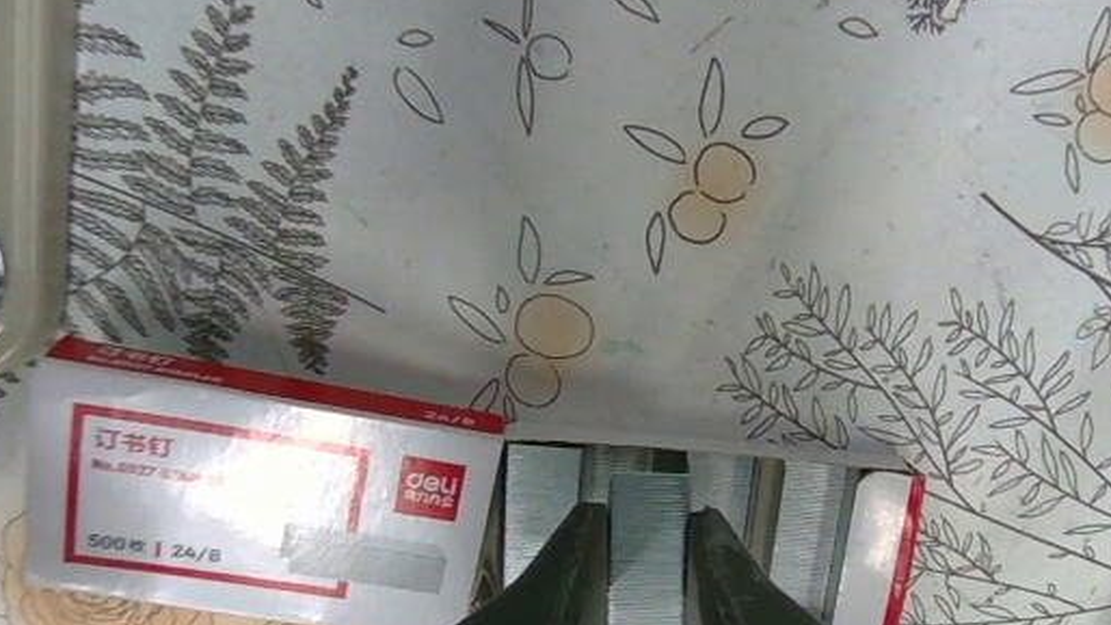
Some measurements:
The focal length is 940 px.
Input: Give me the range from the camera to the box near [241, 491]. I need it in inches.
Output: 5.8 inches.
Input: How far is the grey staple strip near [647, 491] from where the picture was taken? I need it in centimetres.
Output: 14.8 centimetres.
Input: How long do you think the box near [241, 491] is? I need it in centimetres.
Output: 6.8 centimetres.
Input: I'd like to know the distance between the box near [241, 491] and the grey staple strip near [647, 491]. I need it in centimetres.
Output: 6.4 centimetres.
